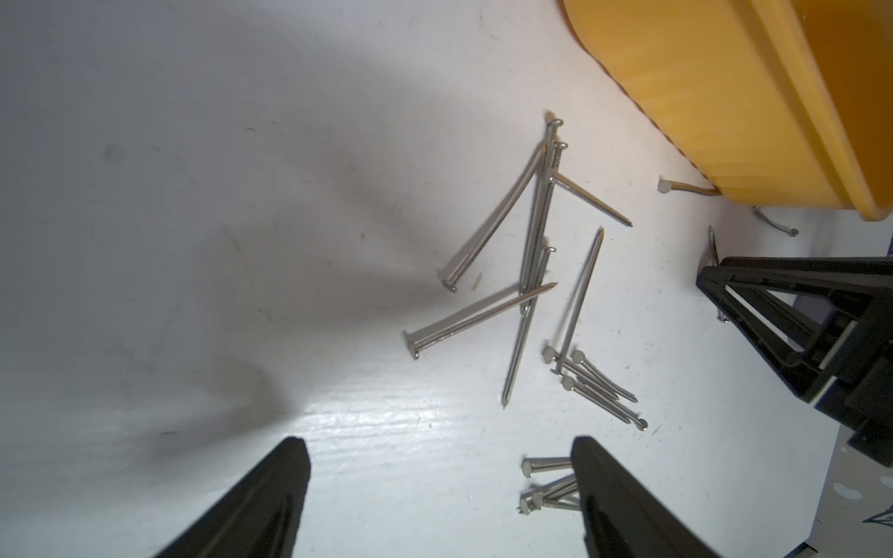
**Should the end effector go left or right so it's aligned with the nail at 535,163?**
Confirmed: right.

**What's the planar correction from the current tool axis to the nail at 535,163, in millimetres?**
It's 41 mm to the right and 66 mm up.

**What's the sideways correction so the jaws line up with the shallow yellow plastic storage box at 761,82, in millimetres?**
It comes to 124 mm to the right.

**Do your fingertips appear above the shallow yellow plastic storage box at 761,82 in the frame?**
No.

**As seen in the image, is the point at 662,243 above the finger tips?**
Yes.

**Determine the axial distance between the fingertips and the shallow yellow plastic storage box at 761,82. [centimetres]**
About 7.7 cm, forward only.

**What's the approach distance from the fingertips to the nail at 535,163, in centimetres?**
Something like 8.0 cm.

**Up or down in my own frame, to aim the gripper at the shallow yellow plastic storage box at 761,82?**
It's up.

